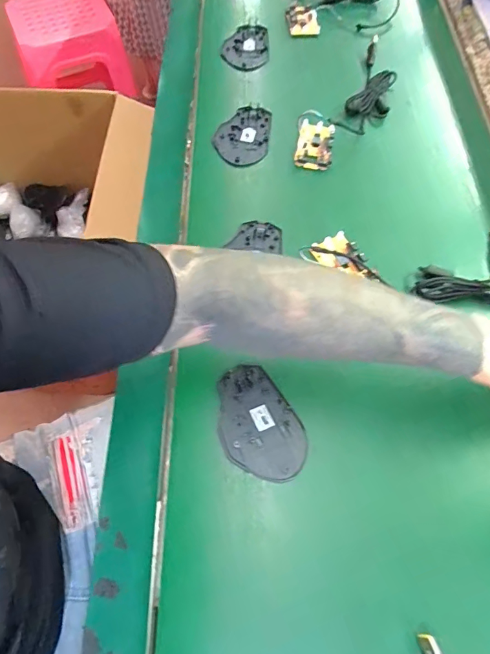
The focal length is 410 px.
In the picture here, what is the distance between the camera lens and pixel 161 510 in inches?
14.05

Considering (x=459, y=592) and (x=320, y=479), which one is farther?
(x=320, y=479)

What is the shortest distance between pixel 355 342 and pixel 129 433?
8.85 inches

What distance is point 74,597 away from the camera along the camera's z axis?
44.4 cm

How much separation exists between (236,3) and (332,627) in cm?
93.6

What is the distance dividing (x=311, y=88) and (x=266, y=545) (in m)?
0.73

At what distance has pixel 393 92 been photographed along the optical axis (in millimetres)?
610

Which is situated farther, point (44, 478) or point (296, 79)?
point (296, 79)

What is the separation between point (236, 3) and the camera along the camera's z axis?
0.73 metres

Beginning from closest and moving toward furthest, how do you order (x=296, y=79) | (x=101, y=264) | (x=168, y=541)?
(x=101, y=264), (x=168, y=541), (x=296, y=79)

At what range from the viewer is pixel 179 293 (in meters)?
0.26

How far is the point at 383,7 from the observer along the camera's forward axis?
2.365 feet

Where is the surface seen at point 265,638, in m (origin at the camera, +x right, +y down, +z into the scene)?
(0.017, 0.307, 0.414)

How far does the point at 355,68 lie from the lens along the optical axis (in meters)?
0.72

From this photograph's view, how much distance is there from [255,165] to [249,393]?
1.031 ft

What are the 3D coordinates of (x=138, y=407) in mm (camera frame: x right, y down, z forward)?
(-106, 79, 394)

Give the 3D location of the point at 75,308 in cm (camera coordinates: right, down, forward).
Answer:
(-9.4, -1.0, 21.6)

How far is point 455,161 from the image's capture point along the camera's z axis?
21.76 inches

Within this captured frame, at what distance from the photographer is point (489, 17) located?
0.72 meters

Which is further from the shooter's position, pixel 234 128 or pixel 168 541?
pixel 234 128

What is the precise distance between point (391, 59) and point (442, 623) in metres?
0.72

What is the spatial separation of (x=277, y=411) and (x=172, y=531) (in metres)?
0.20

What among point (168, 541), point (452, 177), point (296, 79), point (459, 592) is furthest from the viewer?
point (296, 79)
